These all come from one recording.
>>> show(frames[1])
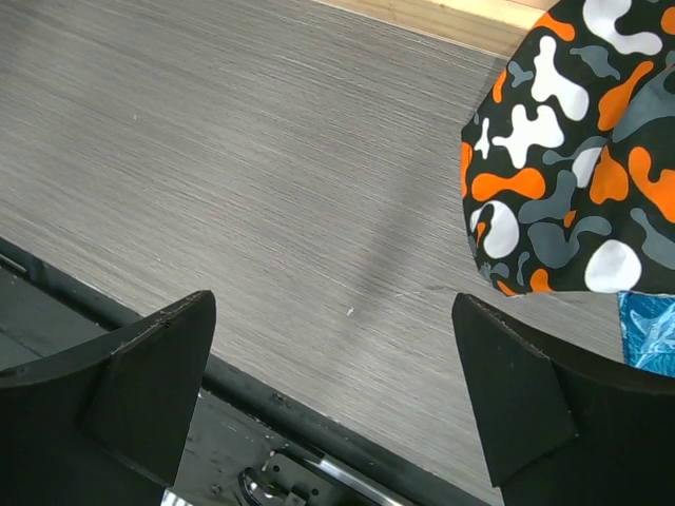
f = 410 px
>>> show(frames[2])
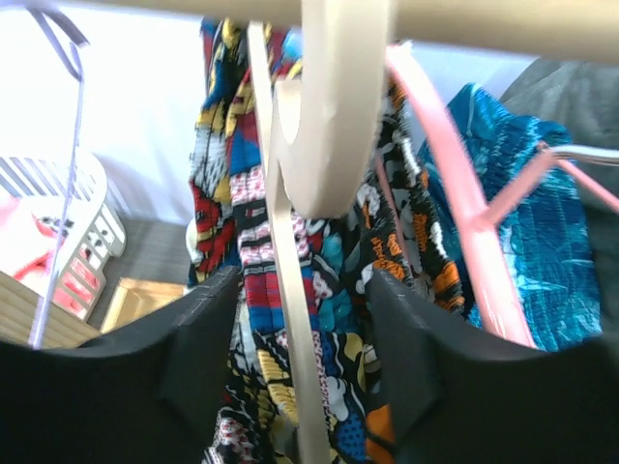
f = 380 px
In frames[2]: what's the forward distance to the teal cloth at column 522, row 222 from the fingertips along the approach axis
9.5 centimeters
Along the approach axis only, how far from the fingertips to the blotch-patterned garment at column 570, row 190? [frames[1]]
14.2 centimeters
